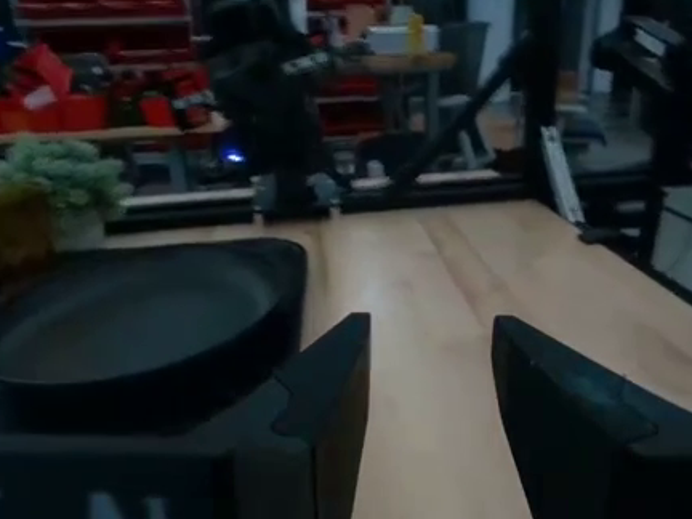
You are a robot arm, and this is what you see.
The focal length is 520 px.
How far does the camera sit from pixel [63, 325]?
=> around 48.2cm
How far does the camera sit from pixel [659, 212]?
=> around 79.5cm
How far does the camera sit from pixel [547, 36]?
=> around 68.3cm
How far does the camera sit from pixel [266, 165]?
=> around 71.3cm
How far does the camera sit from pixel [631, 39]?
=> around 89.6cm
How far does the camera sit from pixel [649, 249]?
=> around 80.8cm
